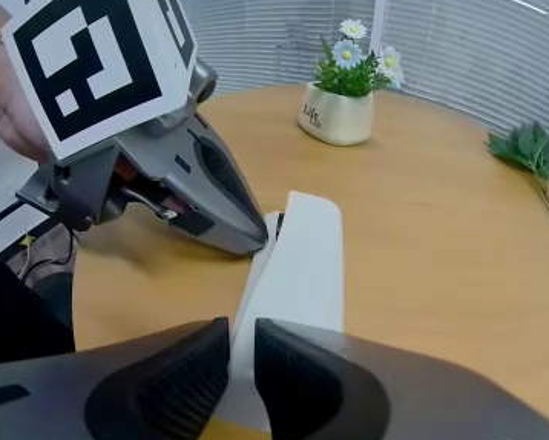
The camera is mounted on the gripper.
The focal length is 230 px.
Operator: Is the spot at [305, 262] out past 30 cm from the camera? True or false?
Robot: false
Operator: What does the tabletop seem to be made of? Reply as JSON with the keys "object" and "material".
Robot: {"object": "tabletop", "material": "wood or wood-look laminate"}
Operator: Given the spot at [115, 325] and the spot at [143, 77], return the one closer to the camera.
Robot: the spot at [143, 77]
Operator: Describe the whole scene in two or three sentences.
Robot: A hand holds a grey gripper with a black-and-white square marker on it, its tip touching a white, flat-looking item on a light brown table. Dark gripper fingers reach in from the bottom edge of the view. Behind them are a small pale pot of daisy-like flowers, some green leaves at the right, and window blinds.
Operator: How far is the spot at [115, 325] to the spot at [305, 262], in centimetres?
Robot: around 15.7 cm
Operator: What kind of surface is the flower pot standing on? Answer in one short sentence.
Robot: It is standing on a light brown, wood-coloured table with a rounded edge.
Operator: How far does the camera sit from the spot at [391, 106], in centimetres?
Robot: around 58.7 cm
